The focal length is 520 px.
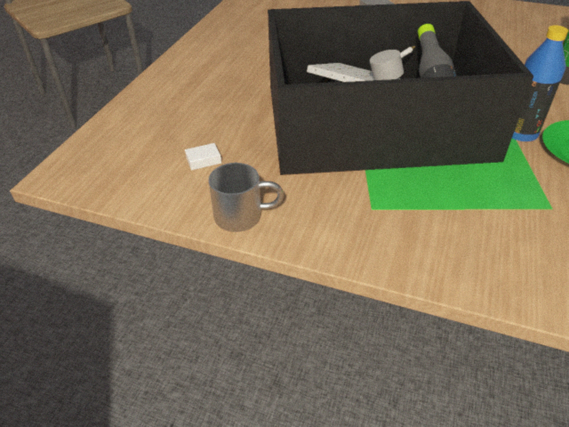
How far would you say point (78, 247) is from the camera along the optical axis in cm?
185.2

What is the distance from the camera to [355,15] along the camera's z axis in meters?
1.015

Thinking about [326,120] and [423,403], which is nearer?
[326,120]

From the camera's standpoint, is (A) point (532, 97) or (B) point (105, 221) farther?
(A) point (532, 97)

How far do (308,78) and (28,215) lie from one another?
4.533 feet

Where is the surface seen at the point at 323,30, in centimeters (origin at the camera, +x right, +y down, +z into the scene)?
(7.7, -36.4, 103.2)

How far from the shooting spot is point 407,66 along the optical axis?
1.100m

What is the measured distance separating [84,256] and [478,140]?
142.4 centimetres

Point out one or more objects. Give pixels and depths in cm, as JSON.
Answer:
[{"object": "bottle", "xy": [542, 84], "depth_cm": 88.7}, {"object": "cylinder", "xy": [387, 65], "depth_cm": 87.2}, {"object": "block", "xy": [203, 156], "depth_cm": 91.7}, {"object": "mug", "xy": [242, 205], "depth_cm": 77.1}]

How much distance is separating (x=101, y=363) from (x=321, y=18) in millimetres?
1139

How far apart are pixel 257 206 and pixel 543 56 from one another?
0.545m

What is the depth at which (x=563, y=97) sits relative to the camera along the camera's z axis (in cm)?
108.2

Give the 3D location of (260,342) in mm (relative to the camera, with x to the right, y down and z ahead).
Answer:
(-71, 388, 1563)

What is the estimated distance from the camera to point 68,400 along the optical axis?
4.706 feet

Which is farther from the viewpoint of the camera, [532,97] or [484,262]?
[532,97]

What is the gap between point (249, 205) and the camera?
0.779 metres

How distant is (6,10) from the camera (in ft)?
7.453

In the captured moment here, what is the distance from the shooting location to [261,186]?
0.788 metres
